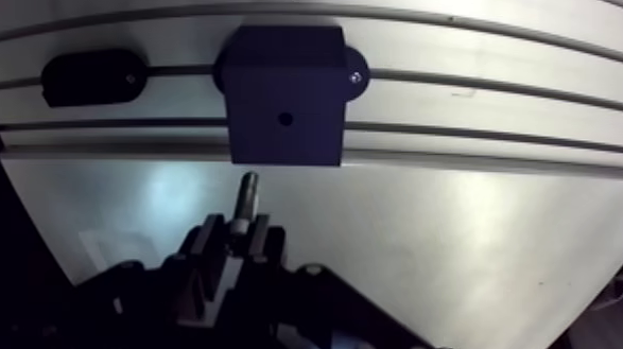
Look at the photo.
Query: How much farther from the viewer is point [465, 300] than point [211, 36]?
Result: 20.4 cm.
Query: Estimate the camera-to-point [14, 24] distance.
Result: 26.5 cm.
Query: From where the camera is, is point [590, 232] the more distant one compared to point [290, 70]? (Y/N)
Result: Y.
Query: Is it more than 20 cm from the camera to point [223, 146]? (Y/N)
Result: Y.
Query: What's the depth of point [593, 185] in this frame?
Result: 36.0 cm.
